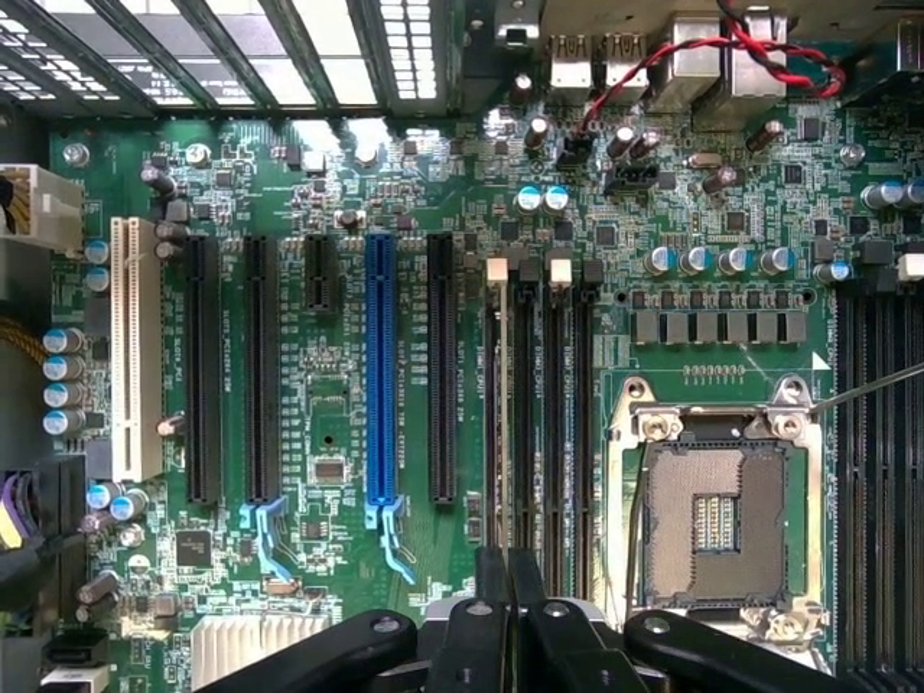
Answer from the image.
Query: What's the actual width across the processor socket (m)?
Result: About 0.050 meters
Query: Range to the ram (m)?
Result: About 0.190 meters
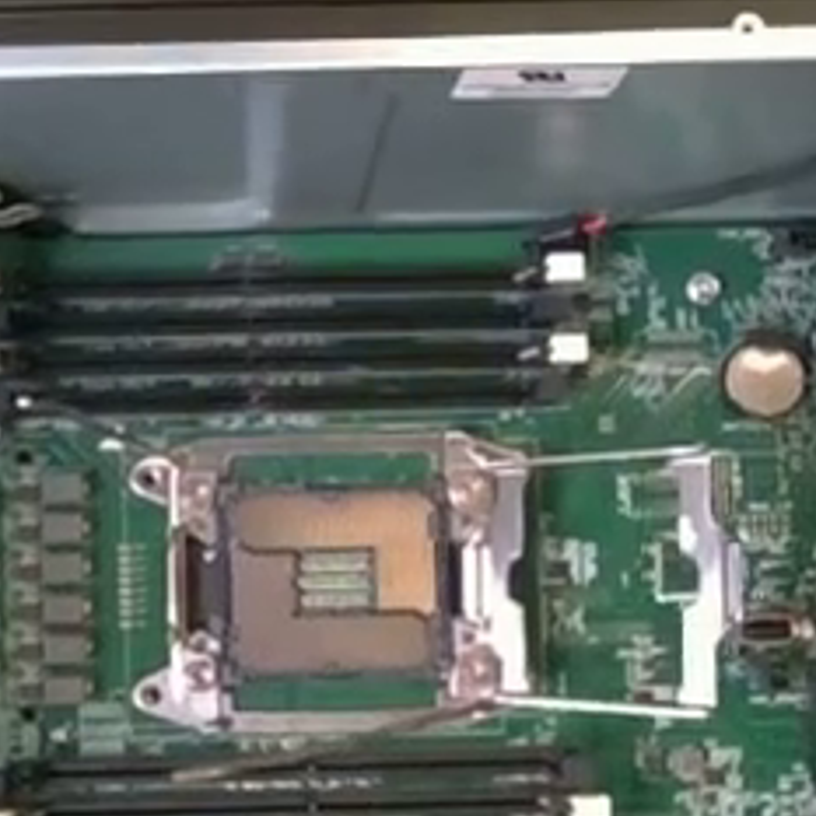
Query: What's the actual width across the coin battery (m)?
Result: About 0.024 meters
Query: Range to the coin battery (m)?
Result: About 0.355 meters
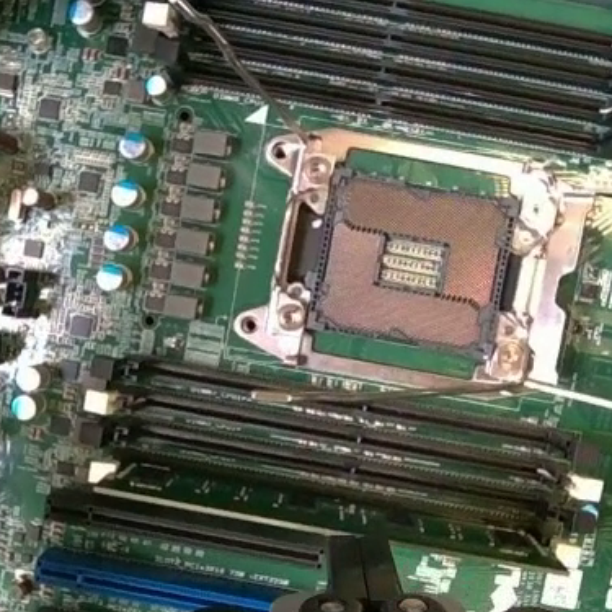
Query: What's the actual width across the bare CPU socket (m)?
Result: About 0.086 meters
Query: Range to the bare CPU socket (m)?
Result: About 0.205 meters
